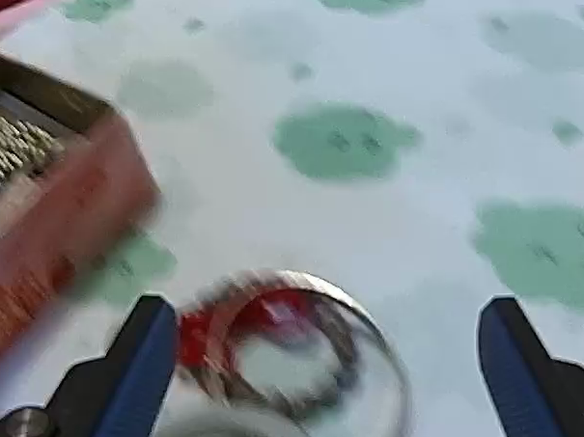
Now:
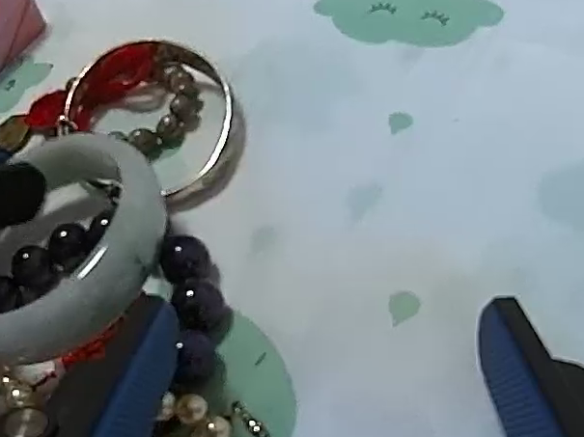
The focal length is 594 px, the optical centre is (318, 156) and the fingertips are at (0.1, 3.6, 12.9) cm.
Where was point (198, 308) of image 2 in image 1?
out of view
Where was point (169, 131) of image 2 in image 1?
[330, 396]
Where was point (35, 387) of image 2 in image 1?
out of view
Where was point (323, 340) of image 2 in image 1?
out of view
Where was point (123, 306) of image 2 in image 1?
out of view
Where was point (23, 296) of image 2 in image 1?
out of view
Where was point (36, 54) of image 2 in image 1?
[151, 231]
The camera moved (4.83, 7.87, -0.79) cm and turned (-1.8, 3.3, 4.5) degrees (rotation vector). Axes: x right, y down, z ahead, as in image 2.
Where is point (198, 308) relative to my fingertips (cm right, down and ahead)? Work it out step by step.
In image 1: out of view, so can't triangulate
Depth by eye ~ 13.8 cm
Right of the camera ~ -2.9 cm
Down from the camera ~ 3.7 cm
From the fingertips = (right, down, depth) - fingertips = (-2.9, 3.7, 13.8) - (0.1, 3.6, 12.9) = (-3.0, 0.1, 0.9) cm
Between the fingers? maybe
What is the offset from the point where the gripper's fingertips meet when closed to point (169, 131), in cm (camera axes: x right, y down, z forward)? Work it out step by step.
In image 1: (330, 396)
Lens distortion: large, but it has little effect on this depth
Corrected for the turn = (330, 396) rotated by (1.8, -3.3, -4.5) degrees = (314, 374)
Parallax in y = 374 - 131 = 243 px
Pixels from centre = 374 - 156 = 218 px
Depth = (focal length * move down - pixels from centre * move ahead) / parallax = (594 * 7.87 - 218 * (-0.79)) / 243 = (4674.78 - (-172.22)) / 243 = 4847 / 243 = 19.9 cm
Right of the camera = (x - centre x) * depth / focal length = (169 - 318) * 19.9 / 594 = -5.0 cm
Down from the camera = (y - centre y) * depth / focal length = (131 - 156) * 19.9 / 594 = -0.8 cm
From the fingertips = (right, down, depth) - fingertips = (-5.0, -0.8, 19.9) - (0.1, 3.6, 12.9) = (-5.1, -4.4, 7.0) cm
Between the fingers? no
